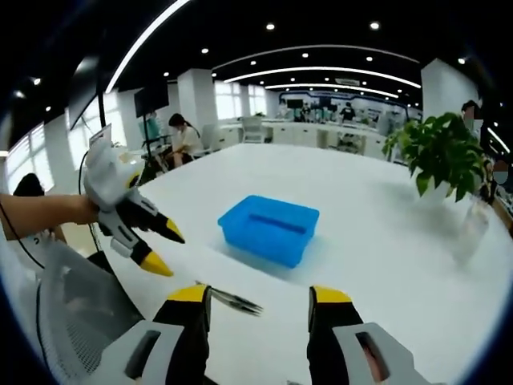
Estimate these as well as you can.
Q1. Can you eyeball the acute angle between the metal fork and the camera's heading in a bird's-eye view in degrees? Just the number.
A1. 60

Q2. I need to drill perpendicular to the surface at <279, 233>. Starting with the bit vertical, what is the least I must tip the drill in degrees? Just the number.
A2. 1

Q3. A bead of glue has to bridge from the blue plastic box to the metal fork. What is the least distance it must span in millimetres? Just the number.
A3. 82

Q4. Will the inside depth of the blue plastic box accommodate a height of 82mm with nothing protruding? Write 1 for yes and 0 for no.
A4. 0

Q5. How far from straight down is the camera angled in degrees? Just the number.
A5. 63

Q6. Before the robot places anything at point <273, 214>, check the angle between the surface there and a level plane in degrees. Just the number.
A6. 79

